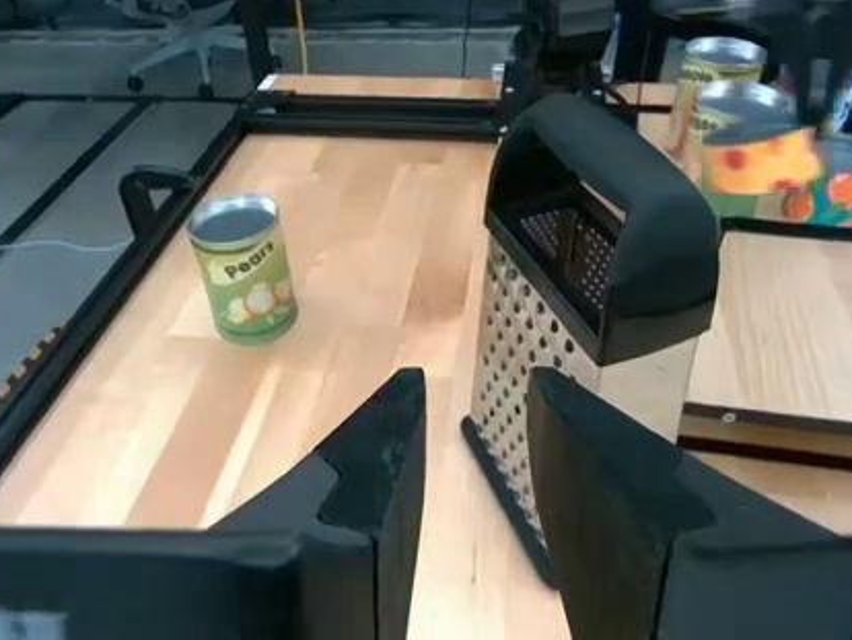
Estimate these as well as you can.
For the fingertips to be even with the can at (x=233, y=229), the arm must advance 14 inches.
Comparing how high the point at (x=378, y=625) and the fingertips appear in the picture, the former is lower.
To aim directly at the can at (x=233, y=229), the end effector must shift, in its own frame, down.
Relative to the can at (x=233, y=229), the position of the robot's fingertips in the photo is lower.
